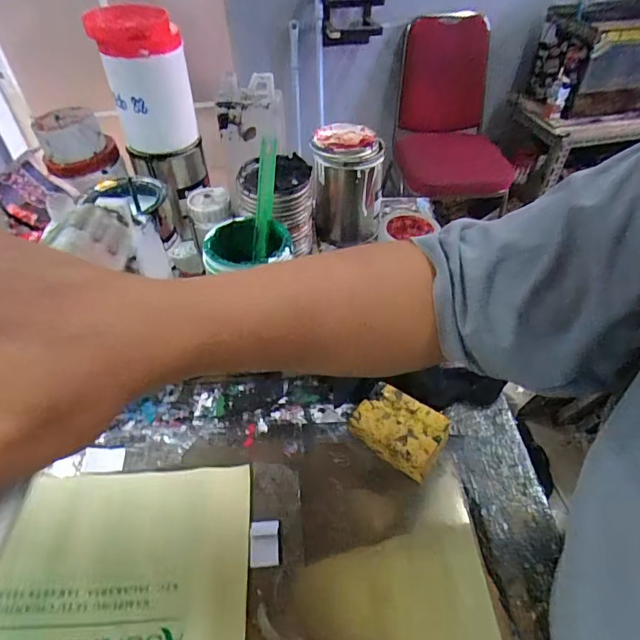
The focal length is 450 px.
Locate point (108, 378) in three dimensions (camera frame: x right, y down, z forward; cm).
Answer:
(-8.0, 2.2, 17.0)

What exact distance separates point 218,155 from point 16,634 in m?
0.629

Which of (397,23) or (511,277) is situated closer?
(511,277)

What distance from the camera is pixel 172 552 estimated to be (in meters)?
0.418

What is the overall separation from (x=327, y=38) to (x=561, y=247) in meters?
1.721

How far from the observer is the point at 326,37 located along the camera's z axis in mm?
1649

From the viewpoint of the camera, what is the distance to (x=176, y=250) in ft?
1.786

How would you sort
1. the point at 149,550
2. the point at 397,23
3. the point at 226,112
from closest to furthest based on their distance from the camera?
the point at 149,550
the point at 226,112
the point at 397,23

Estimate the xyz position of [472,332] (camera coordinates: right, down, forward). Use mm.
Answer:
(102, 9, 302)

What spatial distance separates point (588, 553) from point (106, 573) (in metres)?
0.396

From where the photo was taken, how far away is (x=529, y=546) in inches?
16.69

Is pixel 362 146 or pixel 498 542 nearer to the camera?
pixel 498 542

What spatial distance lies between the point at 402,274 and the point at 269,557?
294 millimetres

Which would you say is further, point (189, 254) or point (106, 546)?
point (189, 254)

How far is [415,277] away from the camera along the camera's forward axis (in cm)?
30.5

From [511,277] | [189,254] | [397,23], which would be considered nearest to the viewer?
[511,277]

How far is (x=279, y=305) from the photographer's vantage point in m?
0.253

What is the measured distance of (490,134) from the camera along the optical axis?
2051mm

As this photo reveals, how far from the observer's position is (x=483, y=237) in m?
0.314

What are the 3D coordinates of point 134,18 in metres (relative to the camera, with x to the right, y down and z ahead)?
(-0.231, -0.376, 0.562)

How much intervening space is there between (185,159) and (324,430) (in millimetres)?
441

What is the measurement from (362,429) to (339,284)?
247 mm

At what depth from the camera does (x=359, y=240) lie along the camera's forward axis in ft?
2.577
